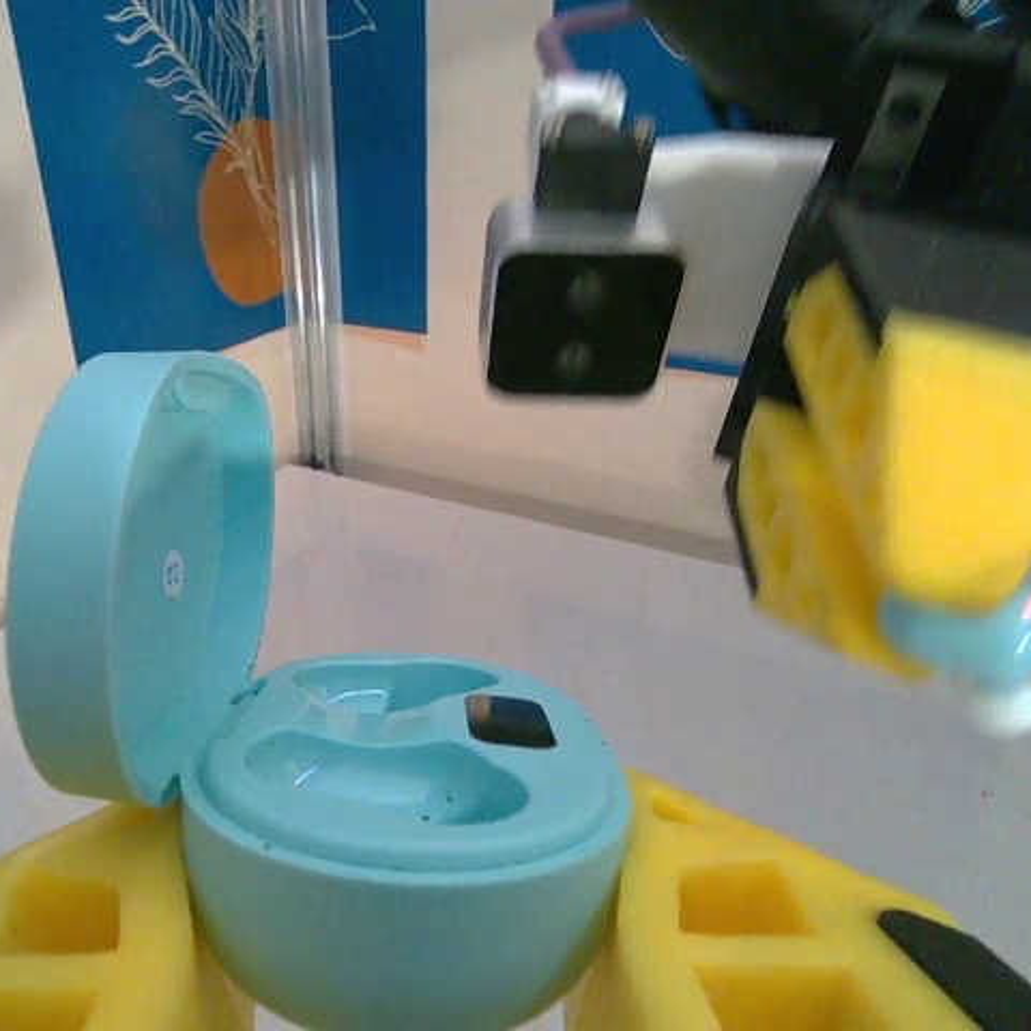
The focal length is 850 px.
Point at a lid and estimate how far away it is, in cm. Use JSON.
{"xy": [117, 499], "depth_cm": 5.7}
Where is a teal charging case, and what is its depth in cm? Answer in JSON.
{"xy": [407, 821], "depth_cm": 6.3}
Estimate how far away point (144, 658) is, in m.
0.078
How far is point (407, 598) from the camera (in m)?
0.618
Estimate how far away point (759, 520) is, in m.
0.166
